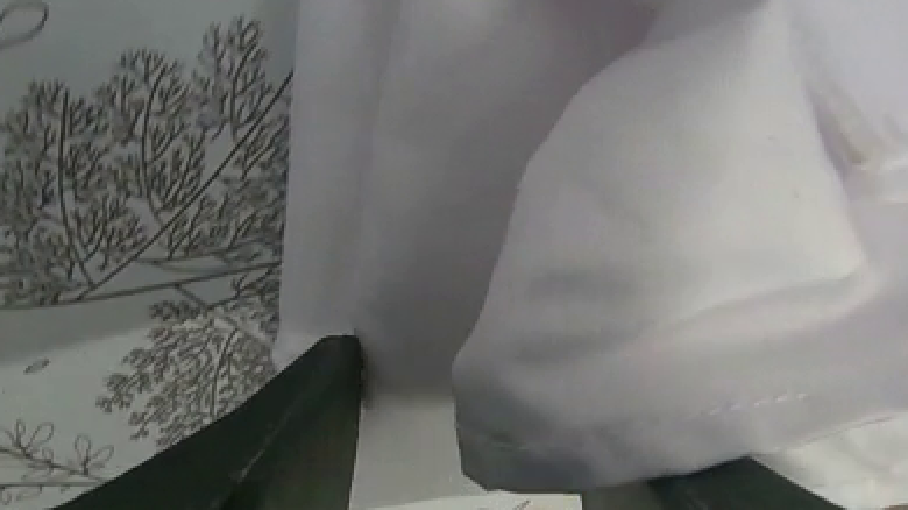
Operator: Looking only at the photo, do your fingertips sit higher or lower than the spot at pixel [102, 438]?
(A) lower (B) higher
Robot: B
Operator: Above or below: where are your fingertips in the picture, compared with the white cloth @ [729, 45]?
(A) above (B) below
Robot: B
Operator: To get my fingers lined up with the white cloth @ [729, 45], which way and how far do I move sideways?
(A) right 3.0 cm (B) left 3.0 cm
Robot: A
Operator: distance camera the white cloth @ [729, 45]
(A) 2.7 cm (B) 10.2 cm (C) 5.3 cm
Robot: B
